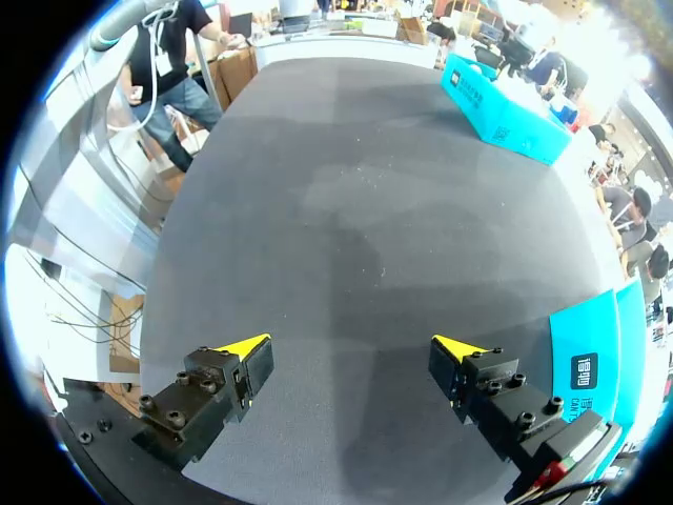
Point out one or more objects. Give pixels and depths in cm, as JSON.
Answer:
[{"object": "table", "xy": [346, 209], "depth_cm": 30.0}]

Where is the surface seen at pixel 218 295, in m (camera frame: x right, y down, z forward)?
(-0.170, 0.046, 0.243)

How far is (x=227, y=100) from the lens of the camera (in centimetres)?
137.7

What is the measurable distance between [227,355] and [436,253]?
0.27 metres

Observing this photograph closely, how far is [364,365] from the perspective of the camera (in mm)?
223

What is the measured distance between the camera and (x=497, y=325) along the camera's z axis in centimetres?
24.5

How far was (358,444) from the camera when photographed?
184 millimetres

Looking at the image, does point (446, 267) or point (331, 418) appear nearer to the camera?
point (331, 418)

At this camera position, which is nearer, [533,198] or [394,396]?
[394,396]

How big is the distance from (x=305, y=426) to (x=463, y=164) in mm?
488

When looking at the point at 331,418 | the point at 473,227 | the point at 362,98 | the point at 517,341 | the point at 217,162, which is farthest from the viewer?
the point at 362,98

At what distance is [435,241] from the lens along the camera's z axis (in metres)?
0.29

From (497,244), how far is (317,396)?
0.33 metres

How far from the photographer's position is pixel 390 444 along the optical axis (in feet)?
0.60

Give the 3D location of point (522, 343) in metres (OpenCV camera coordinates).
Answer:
(0.249, 0.123, 0.234)

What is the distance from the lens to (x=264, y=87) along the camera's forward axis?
1.555 ft

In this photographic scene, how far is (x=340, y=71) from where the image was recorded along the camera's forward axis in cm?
53.2

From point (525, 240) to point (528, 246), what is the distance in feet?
0.04
